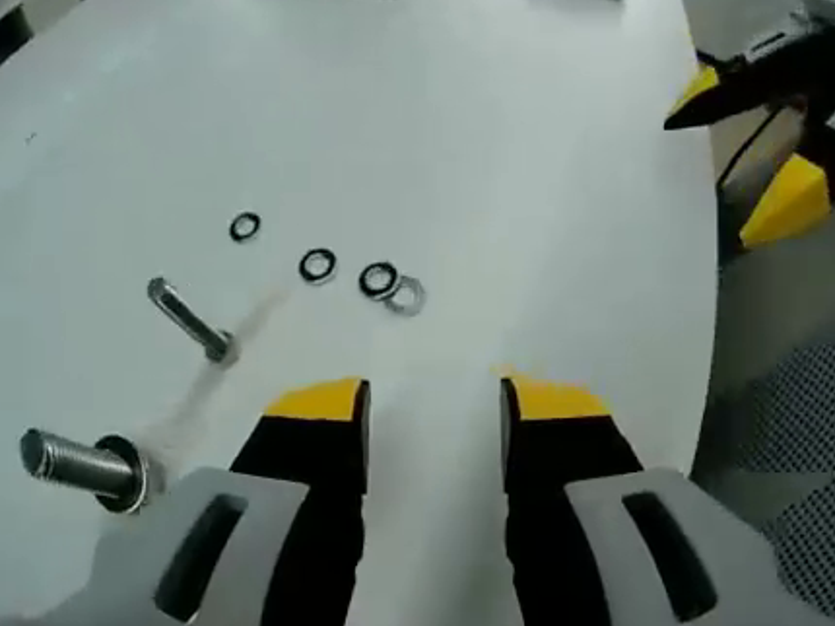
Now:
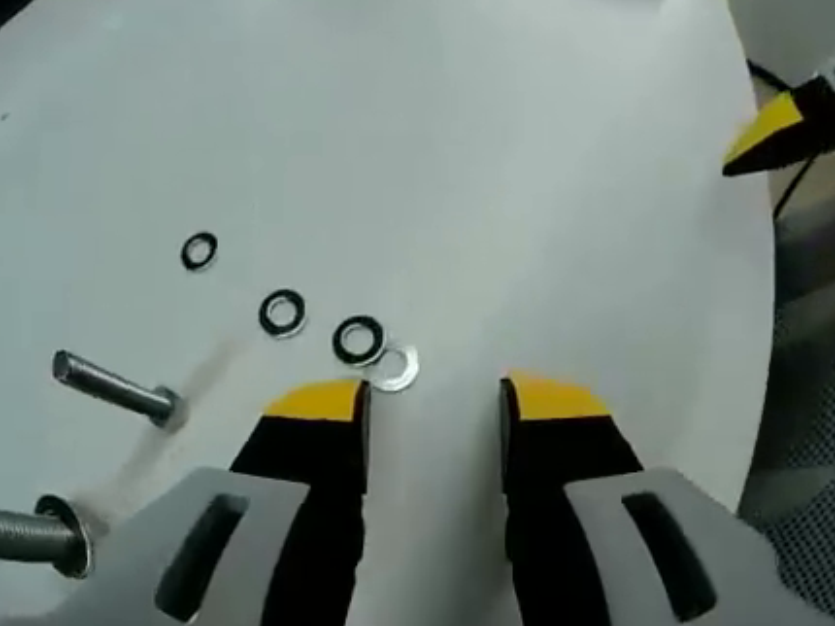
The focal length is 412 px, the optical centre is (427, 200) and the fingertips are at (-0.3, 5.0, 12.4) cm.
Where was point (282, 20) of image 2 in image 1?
[289, 47]
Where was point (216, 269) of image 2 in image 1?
[259, 240]
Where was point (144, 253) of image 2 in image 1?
[193, 233]
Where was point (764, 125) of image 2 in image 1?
[691, 91]
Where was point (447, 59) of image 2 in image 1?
[434, 73]
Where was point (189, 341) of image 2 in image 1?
[239, 294]
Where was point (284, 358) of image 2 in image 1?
[318, 301]
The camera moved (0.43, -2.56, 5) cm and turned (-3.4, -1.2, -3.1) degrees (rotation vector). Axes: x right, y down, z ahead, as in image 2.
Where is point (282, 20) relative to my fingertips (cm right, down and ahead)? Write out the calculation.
Match in image 1: (289, 47)
Lens distortion: too large to triangulate
Depth by eye ≈ 27.9 cm
Right of the camera ≈ -11.1 cm
Down from the camera ≈ -13.7 cm
Offset = (right, down, depth) - fingertips = (-11.1, -13.7, 27.9) - (-0.3, 5.0, 12.4) = (-10.8, -18.7, 15.5) cm
Between the fingers? no
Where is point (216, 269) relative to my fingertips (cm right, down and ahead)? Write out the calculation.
Match in image 1: (259, 240)
Lens distortion: too large to triangulate
Depth by eye ≈ 15.6 cm
Right of the camera ≈ -8.9 cm
Down from the camera ≈ 2.9 cm
Offset = (right, down, depth) - fingertips = (-8.9, 2.9, 15.6) - (-0.3, 5.0, 12.4) = (-8.6, -2.1, 3.2) cm
Between the fingers? no
